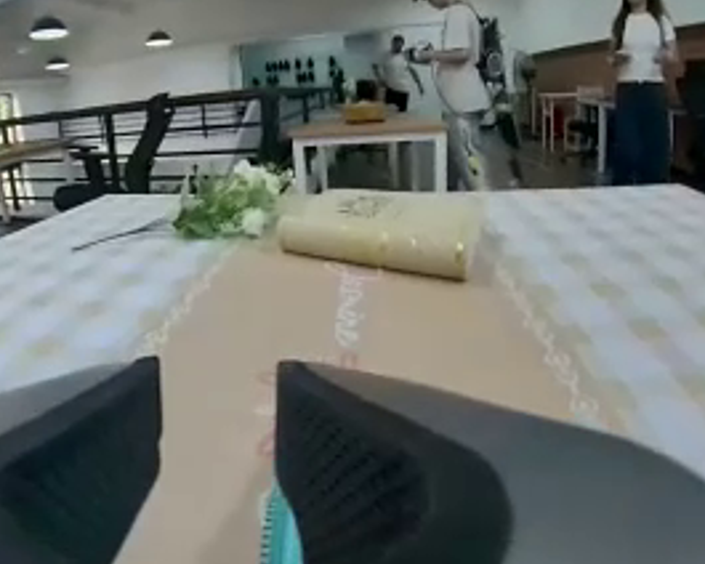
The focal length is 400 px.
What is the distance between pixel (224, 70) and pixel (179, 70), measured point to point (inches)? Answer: 24.4
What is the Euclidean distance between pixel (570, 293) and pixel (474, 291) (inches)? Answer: 3.7
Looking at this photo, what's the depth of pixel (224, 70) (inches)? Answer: 165.5
